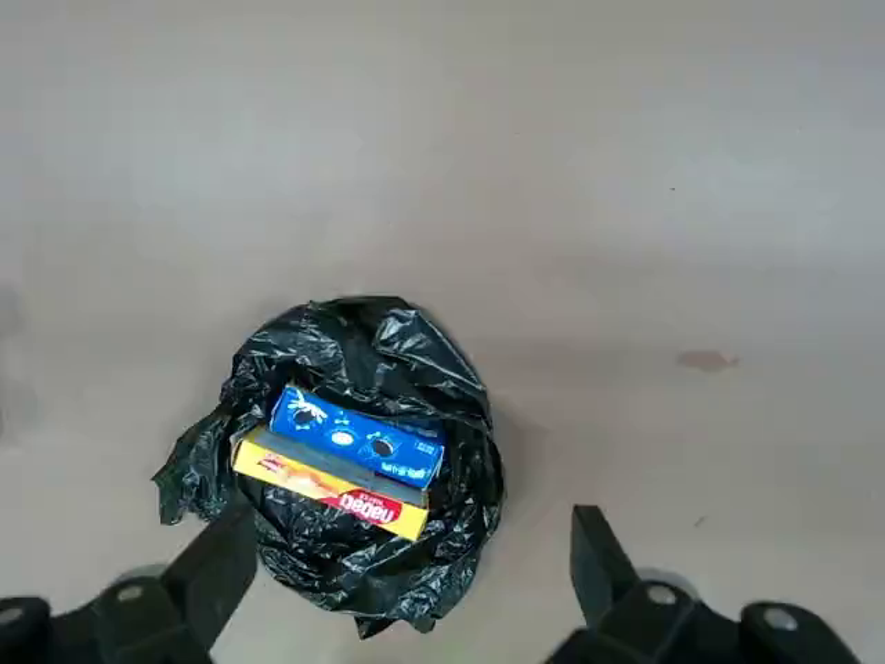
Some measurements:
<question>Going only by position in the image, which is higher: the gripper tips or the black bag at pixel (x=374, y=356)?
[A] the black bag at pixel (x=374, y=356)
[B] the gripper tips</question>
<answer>A</answer>
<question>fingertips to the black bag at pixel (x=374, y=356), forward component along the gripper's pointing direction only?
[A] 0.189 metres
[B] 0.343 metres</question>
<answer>B</answer>
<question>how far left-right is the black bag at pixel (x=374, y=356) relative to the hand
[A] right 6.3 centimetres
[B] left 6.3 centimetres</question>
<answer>B</answer>
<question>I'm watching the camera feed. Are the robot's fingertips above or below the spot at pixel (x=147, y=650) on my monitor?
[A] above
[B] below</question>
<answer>A</answer>
